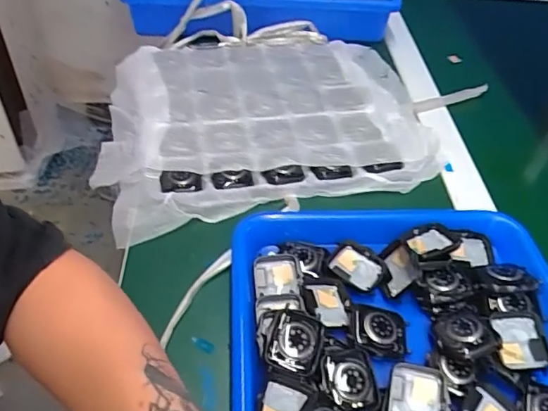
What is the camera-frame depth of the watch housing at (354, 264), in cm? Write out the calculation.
Edge pixels: (336, 248), (378, 285)
Actual size across the line of sight ≈ 4.5 cm
Size in the image = √((378 - 336)² + (285 - 248)²) = 56 px
Focal length ≈ 500 px
Depth = focal length × actual size / size in the image = 500 × 4.5 / 56 = 40.2 cm
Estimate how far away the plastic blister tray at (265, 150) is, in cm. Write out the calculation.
Edge pixels: (90, 186), (419, 122)
Actual size across the line of sight ≈ 38.2 cm
Size in the image = √((419 - 90)² + (186 - 122)²) = 335 px
Depth = focal length × actual size / size in the image = 500 × 38.2 / 335 = 57.0 cm
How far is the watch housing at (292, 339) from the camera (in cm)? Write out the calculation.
Edge pixels: (295, 311), (296, 374)
Actual size across the line of sight ≈ 4.3 cm
Size in the image = √((296 - 295)² + (374 - 311)²) = 63 px
Depth = focal length × actual size / size in the image = 500 × 4.3 / 63 = 34.1 cm
